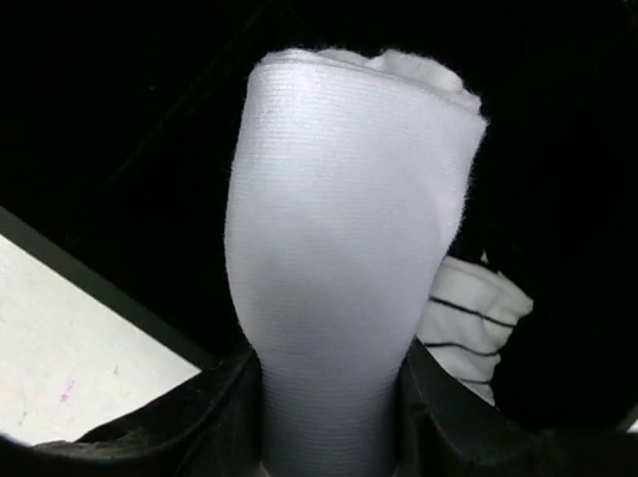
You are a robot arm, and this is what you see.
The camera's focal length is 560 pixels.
Give the pixel coordinates of an open black box.
(46, 96)
Give the pixel coordinates of any socks.
(350, 251)
For this image, determine the depth of the point at (6, 378).
around 8in
